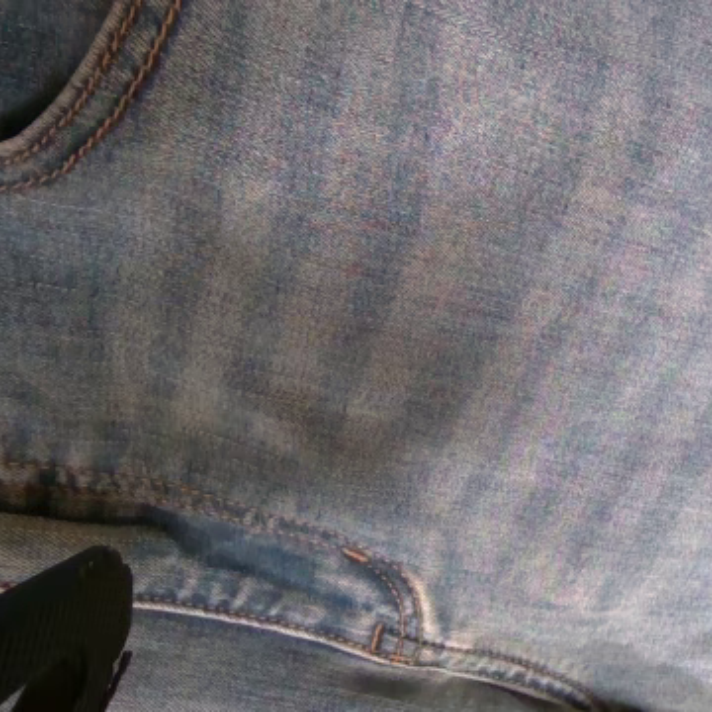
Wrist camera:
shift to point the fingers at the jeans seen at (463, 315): 7 millimeters right / 10 millimeters up
